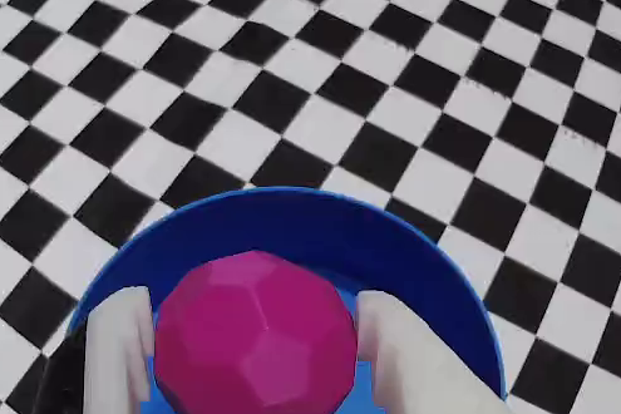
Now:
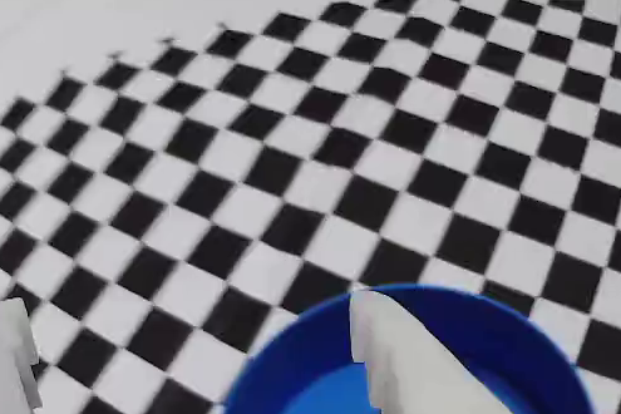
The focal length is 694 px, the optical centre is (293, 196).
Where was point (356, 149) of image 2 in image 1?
[270, 46]
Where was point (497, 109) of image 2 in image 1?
[428, 23]
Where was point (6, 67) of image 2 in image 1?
out of view
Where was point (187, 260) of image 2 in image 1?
[73, 145]
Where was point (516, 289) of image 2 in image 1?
[429, 212]
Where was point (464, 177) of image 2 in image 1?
[382, 86]
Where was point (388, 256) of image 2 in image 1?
[286, 159]
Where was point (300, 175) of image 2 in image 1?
[206, 66]
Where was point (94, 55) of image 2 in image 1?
out of view
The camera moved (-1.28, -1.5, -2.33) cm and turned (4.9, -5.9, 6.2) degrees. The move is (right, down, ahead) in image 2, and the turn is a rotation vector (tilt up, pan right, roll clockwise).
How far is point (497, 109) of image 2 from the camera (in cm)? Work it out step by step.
Match in image 1: (428, 23)
Lens distortion: too large to triangulate
Depth: about 27.3 cm
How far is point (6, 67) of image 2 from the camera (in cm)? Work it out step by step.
Match in image 1: out of view, so can't triangulate
Depth: about 34.5 cm
